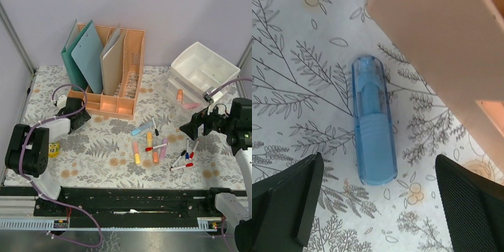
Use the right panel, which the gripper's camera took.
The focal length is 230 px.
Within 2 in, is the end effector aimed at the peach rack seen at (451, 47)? no
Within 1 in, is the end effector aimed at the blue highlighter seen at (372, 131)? yes
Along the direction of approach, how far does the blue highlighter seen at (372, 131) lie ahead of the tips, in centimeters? 1 cm ahead.
